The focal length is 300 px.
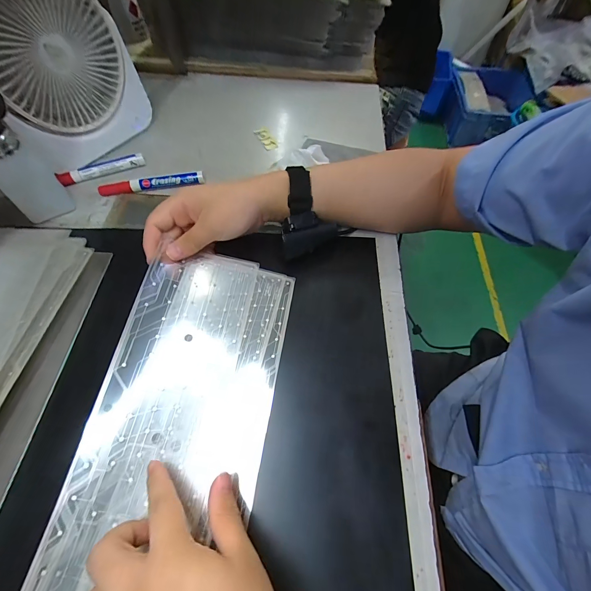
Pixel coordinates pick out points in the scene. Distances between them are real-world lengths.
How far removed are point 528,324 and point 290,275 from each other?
0.829 ft

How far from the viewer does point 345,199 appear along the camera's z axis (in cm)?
36.3

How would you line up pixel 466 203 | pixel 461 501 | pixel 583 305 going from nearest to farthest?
pixel 583 305 < pixel 466 203 < pixel 461 501

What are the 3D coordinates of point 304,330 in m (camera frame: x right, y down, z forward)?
(0.010, 0.038, 0.318)

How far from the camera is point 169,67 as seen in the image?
0.623 m

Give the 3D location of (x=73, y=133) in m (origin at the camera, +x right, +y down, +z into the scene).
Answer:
(-0.306, -0.222, 0.425)

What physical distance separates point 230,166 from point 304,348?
359mm

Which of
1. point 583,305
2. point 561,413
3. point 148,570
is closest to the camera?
point 148,570

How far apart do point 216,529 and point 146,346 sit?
0.560ft

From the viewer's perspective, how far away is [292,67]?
2.118 ft

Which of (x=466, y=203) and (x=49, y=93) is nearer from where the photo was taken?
(x=466, y=203)

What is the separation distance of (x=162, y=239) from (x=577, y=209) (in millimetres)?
373

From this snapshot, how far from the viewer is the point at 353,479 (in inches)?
9.73

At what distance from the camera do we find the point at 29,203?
373 millimetres

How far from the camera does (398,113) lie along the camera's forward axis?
1.054 m

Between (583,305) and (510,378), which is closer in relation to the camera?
(583,305)

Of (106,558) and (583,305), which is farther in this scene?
(583,305)

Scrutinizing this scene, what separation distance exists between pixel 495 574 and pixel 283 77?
87.0cm

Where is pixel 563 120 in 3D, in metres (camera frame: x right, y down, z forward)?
(0.226, -0.147, 0.257)

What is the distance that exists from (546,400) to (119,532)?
373 millimetres

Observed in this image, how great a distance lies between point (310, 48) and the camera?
61.1 cm

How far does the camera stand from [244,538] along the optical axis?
7.44 inches

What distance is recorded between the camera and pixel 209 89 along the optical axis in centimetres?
60.3
